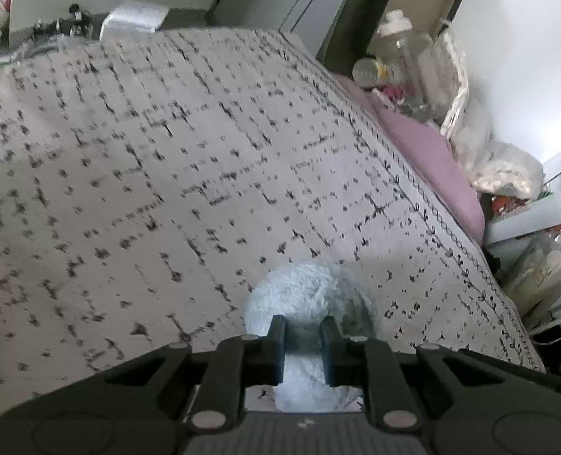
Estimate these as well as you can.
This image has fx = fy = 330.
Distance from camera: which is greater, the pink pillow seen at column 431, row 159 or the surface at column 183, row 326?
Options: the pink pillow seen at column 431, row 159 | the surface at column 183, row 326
the pink pillow seen at column 431, row 159
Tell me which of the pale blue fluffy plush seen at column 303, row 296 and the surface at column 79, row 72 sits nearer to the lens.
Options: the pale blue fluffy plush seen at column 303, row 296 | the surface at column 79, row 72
the pale blue fluffy plush seen at column 303, row 296
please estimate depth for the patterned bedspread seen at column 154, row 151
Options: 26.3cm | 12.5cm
26.3cm
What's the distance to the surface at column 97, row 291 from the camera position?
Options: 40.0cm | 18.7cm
18.7cm
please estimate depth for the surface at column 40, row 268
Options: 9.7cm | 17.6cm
17.6cm
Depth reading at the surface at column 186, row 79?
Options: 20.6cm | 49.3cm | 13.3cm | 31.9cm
31.9cm
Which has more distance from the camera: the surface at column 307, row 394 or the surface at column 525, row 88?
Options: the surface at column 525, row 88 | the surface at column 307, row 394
the surface at column 525, row 88
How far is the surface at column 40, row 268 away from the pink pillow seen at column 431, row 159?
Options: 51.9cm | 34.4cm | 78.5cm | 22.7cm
51.9cm
